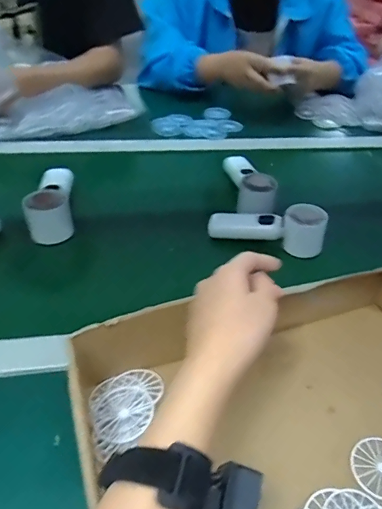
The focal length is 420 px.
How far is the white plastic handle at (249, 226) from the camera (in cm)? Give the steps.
Edge pixels: (207, 226), (282, 227)
Real size ≈ 10.4 cm
Size in pixels = √((282 − 207)² + (227 − 226)²) = 75 px
Distance = focal length × real size / size in pixels = 420 × 10.4 / 75 = 58.2 cm
